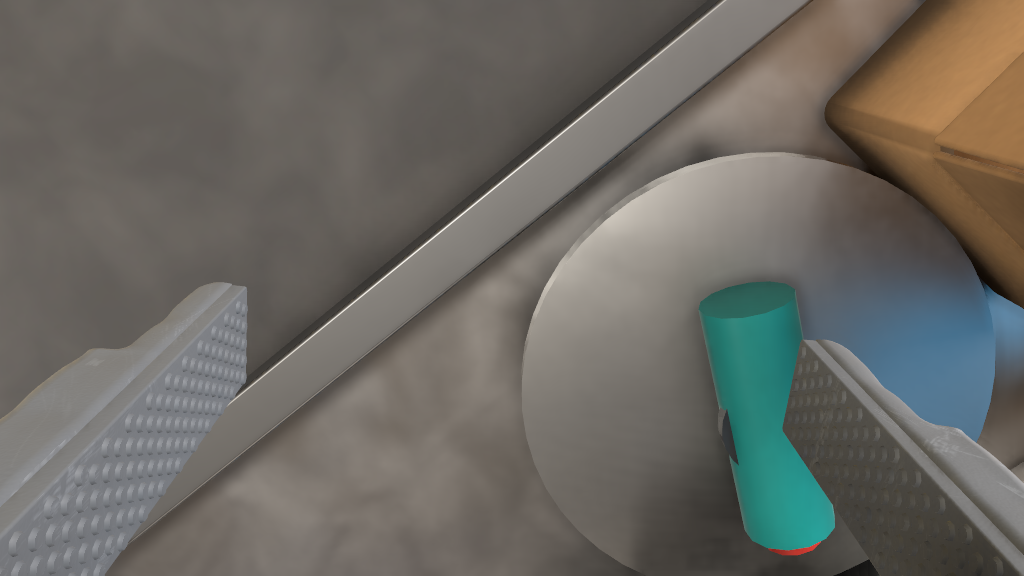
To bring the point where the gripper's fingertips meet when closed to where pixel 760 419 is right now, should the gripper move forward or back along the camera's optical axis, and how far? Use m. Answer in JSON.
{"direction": "forward", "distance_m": 0.154}

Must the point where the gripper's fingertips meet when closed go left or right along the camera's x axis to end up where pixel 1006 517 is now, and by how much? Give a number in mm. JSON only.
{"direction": "right", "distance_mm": 71}

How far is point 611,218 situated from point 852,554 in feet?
0.691

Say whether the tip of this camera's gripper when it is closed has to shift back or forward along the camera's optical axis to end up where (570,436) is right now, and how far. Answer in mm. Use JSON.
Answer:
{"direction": "forward", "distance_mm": 204}

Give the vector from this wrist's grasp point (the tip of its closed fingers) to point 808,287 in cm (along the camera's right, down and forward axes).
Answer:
(12.9, -1.7, 18.0)

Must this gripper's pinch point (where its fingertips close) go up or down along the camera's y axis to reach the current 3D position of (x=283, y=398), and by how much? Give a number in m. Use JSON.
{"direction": "down", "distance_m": 0.035}

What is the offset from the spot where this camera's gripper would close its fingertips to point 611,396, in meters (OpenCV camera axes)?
(0.044, 0.033, 0.196)

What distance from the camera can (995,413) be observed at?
1.505 feet

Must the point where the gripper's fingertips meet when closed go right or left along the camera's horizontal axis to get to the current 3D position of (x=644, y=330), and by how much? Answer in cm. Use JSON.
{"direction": "right", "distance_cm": 5.7}

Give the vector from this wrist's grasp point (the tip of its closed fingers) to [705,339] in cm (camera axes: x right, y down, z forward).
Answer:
(8.0, 0.5, 16.4)

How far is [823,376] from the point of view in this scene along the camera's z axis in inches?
7.50

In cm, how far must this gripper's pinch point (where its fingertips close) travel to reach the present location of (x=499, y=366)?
24.3

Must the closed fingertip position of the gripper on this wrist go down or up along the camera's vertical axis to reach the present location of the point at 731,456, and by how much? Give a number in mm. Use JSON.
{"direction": "down", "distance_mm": 56}

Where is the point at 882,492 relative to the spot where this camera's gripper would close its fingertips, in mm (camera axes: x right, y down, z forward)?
(64, 20, -50)

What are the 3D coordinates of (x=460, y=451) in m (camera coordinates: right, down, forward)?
(-0.027, 0.086, 0.463)

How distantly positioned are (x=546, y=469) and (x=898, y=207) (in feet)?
0.651

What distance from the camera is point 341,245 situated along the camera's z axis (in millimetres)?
417

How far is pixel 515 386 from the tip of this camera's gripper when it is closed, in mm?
247

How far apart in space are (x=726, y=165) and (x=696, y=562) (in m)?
0.196

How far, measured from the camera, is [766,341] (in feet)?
1.149
